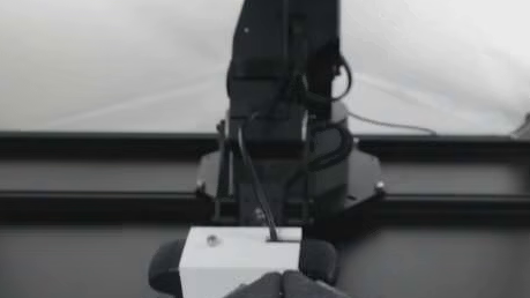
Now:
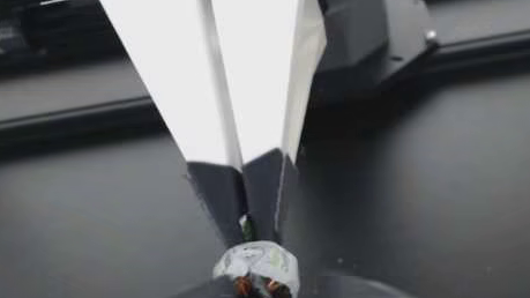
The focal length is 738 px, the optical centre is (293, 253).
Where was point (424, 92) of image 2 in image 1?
[369, 227]
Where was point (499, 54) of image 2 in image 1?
[430, 209]
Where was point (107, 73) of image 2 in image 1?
[112, 169]
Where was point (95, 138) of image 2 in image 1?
[97, 218]
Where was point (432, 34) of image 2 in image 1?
[381, 184]
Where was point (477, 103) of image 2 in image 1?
[408, 242]
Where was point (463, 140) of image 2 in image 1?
[393, 267]
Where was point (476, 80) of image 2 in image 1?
[410, 225]
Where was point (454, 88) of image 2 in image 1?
[392, 228]
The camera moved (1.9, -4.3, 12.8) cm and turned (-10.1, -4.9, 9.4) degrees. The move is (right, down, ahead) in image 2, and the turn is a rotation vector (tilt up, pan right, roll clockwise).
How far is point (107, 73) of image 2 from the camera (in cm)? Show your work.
In image 1: (112, 169)
Lens distortion: small
Corrected for the turn = (112, 169) rotated by (10.1, 4.9, -9.4) degrees = (151, 63)
Parallax in x = 151 - 107 = 44 px
Pixels from centre = 151 - 293 = -142 px
Depth = (focal length · move right - pixels from centre · move ahead) / parallax = (738 · 1.9 - (-142) · 12.8) / 44 = (1402.2 - (-1817.6)) / 44 = 3219.8 / 44 = 73.2 cm
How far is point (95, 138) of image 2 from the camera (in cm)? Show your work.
In image 1: (97, 218)
Lens distortion: small
Corrected for the turn = (97, 218) rotated by (10.1, 4.9, -9.4) degrees = (146, 115)
Parallax in x = 146 - 95 = 51 px
Pixels from centre = 146 - 293 = -147 px
Depth = (focal length · move right - pixels from centre · move ahead) / parallax = (738 · 1.9 - (-147) · 12.8) / 51 = (1402.2 - (-1881.6)) / 51 = 3283.8 / 51 = 64.4 cm
